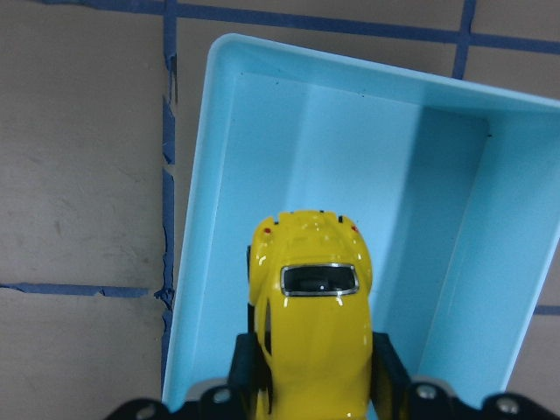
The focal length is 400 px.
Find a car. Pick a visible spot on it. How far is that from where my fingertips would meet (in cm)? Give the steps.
Where the fingertips would meet: pixel (312, 359), depth ≈ 16.0 cm
Car: pixel (311, 306), depth ≈ 13.1 cm
Ahead = object depth − fingertip depth = 13.1 − 16.0 = -2.9 cm
Right of the fingertips ≈ -0.2 cm
Down from the fingertips ≈ -2.8 cm
Straight-line distance = √(ahead² + right² + down²) = √((-2.9)² + (-0.2)² + (-2.8)²) = 4.0 cm
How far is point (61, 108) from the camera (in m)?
0.32
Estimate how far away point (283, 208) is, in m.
0.35
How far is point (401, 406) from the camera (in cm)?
10.9
